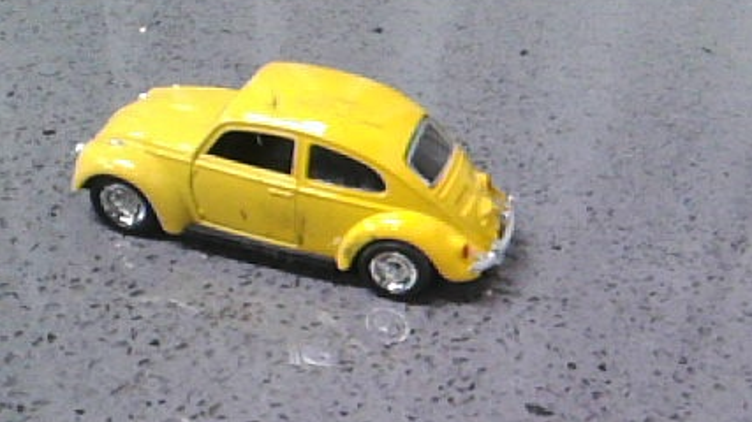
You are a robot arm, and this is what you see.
| gripper opening for the yellow beetle | 1.8 in |
| length (the yellow beetle) | 4.1 in |
| depth to the yellow beetle | 7.8 in |
